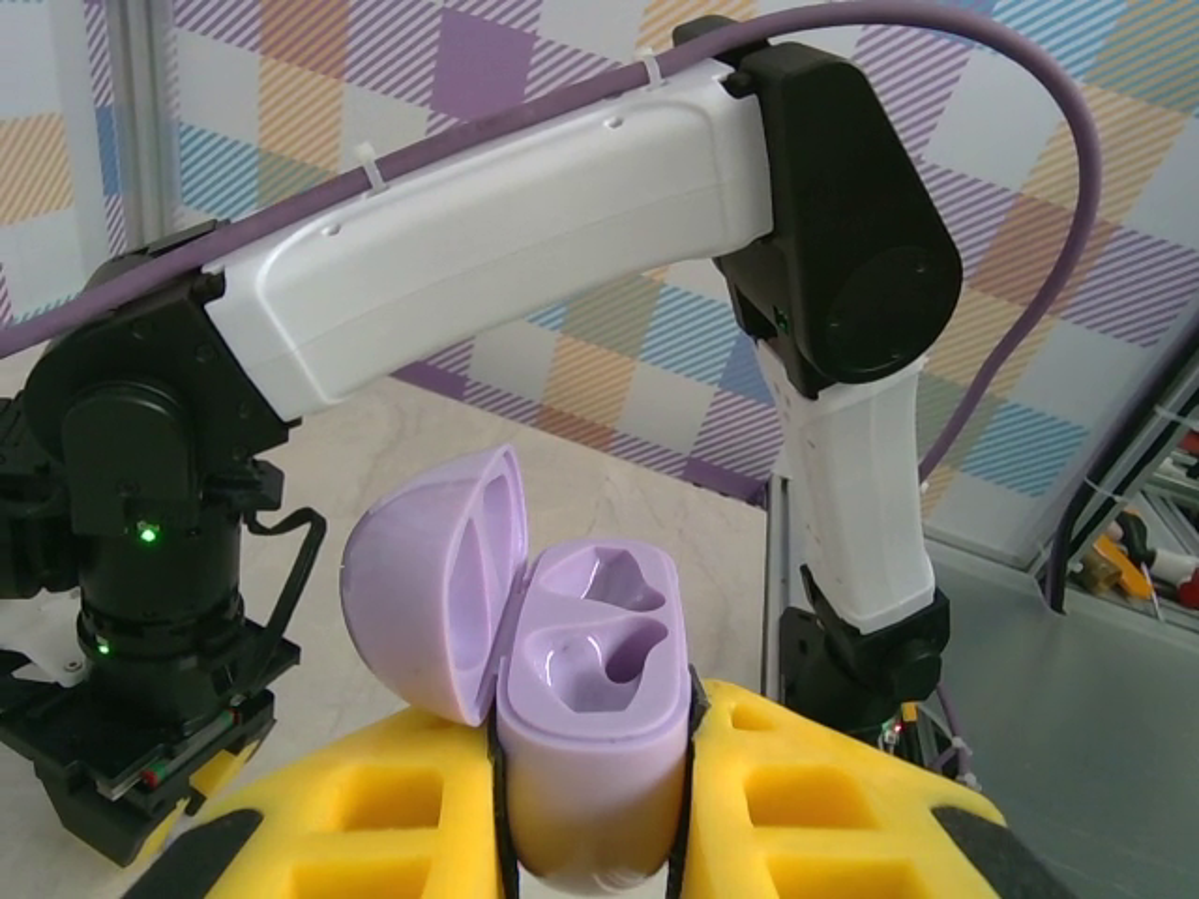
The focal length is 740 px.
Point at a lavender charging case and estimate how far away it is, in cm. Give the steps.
Location: (568, 637)
Endpoints: (416, 480), (679, 817)
Size in pixels = sqrt((679 - 416)^2 + (817 - 480)^2) = 427 px
Physical size ≈ 4.4 cm
Depth = focal length * physical size / size in pixels = 740 * 4.4 / 427 = 7.6 cm
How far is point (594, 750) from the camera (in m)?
0.07
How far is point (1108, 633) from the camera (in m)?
0.72
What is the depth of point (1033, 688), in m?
0.63
